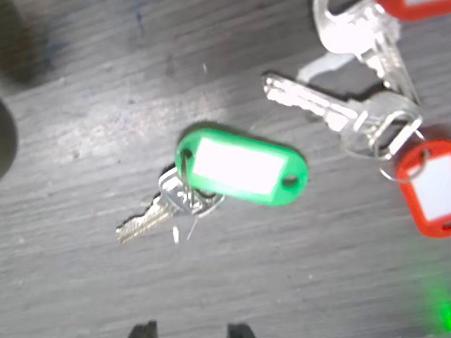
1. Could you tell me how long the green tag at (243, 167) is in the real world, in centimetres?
Approximately 4.8 centimetres.
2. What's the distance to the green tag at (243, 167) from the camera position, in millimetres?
128 millimetres, roughly.
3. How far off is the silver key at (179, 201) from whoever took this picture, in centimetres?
Estimated at 14.1 centimetres.
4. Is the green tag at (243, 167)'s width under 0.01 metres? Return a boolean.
False
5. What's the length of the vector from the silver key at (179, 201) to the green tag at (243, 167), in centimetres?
It comes to 2.9 centimetres.
